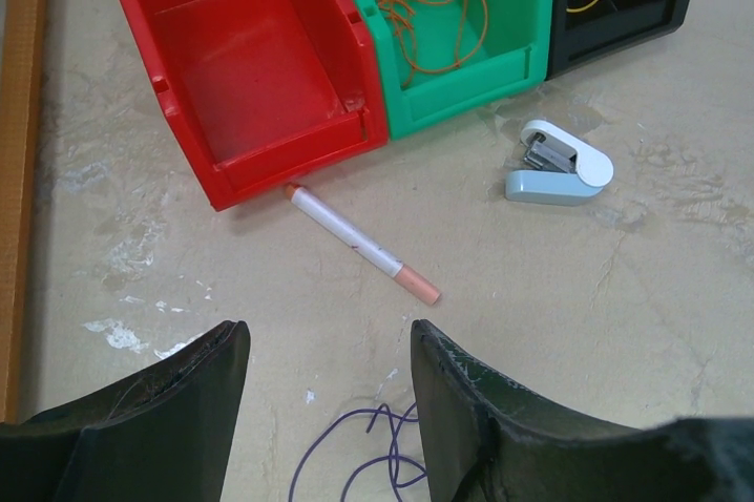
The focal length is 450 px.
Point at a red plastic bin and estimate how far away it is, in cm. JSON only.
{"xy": [262, 66], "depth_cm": 32.7}
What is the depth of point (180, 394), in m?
0.087
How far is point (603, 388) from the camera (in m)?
0.299
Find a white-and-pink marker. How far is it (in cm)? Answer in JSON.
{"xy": [392, 266], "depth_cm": 29.5}
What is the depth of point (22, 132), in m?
0.280
